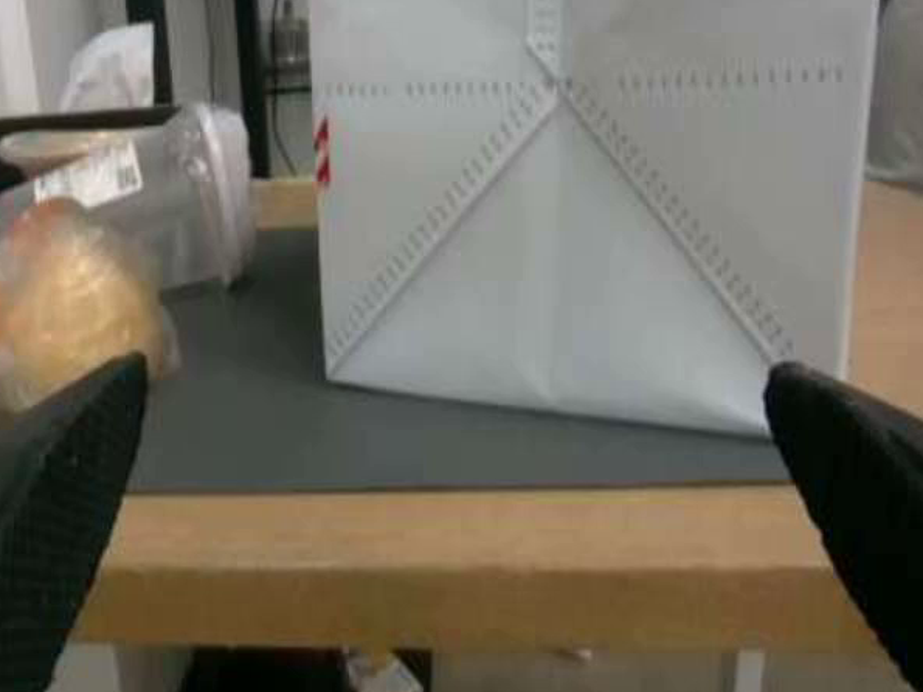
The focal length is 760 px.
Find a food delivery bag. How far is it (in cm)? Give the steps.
Position in the image: (590, 96)
Opposite edges: (314, 109), (867, 109)
Size in the image = 867 - 314 = 553 px
True size ≈ 18.4 cm
Distance = focal length × true size / size in the image = 760 × 18.4 / 553 = 25.3 cm
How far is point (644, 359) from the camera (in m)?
0.257
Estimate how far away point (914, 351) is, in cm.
28.0
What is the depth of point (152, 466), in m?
0.260
